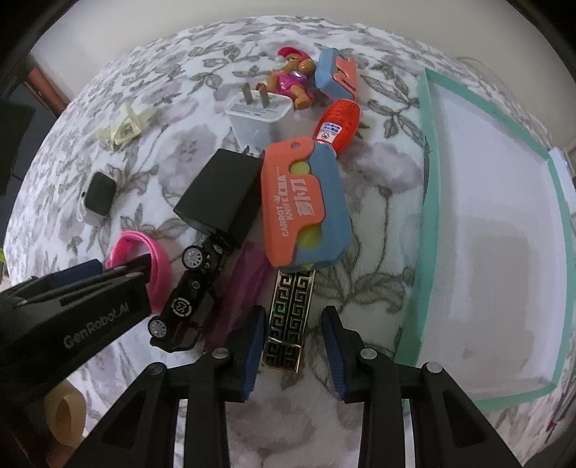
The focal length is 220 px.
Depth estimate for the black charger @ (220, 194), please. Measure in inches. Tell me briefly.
That's 4.5 inches.
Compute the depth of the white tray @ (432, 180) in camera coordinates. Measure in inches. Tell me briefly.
Around 4.6 inches.
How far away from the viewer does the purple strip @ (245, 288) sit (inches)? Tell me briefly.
Approximately 5.0 inches.
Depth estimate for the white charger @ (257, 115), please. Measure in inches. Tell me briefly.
The depth is 4.4 inches.
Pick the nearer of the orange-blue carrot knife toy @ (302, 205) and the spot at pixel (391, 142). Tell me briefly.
I'd say the orange-blue carrot knife toy @ (302, 205).
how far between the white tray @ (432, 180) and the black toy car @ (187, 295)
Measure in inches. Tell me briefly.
Straight line: 6.3 inches.
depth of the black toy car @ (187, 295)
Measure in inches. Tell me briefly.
Its depth is about 4.0 inches.
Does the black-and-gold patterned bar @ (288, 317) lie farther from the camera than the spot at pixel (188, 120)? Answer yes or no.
No.
